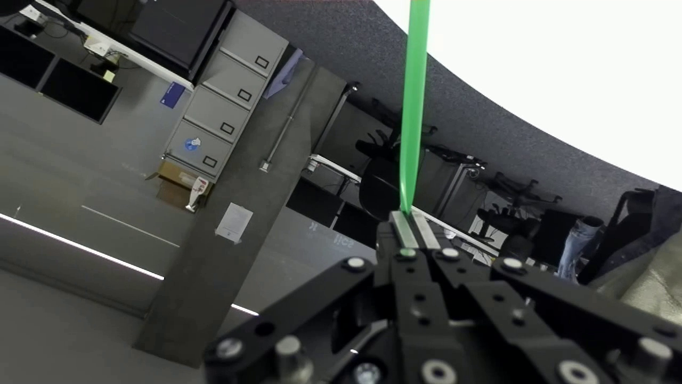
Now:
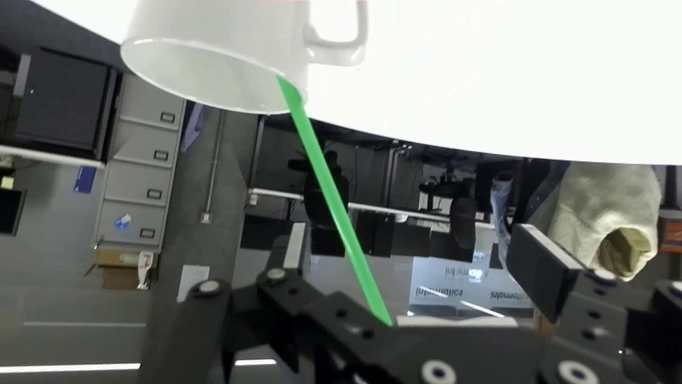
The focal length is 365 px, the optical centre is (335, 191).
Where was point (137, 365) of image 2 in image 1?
[162, 277]
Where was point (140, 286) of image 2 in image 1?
[188, 206]
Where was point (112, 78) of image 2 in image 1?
[225, 10]
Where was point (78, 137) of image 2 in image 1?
[180, 54]
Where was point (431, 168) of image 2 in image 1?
[495, 197]
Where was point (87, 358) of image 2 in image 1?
[123, 254]
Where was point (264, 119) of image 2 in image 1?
[348, 93]
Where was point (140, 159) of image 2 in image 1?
[225, 93]
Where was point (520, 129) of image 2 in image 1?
out of view
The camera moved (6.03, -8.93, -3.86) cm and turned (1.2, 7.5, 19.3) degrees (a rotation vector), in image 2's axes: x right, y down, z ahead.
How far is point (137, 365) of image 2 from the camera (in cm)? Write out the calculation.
Same point in image 1: (162, 277)
Lens distortion: small
Without the rotation = (162, 277) rotated by (-1.2, -7.5, -19.3) degrees = (143, 356)
Parallax in y = 356 − 365 = -9 px, too small to triangulate
Estimated depth ≈ 330.8 cm
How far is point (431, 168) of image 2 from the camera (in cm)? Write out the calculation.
Same point in image 1: (495, 197)
Lens distortion: small
Without the rotation = (495, 197) rotated by (-1.2, -7.5, -19.3) degrees = (436, 161)
Parallax in y = 161 − 168 = -7 px, too small to triangulate
Estimated depth ≈ 436.7 cm
